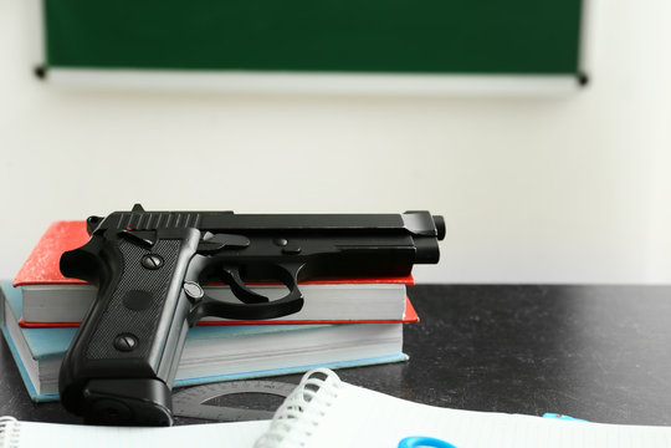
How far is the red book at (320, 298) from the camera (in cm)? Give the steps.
Opposite edges: (12, 280), (412, 278)
True span: about 22.6 cm
Span in pixels = sqrt((412 - 12)^2 + (280 - 278)^2) = 400 px
Focal length: about 1990 px
Distance = focal length * true span / span in pixels = 1990 * 22.6 / 400 = 112.4 cm
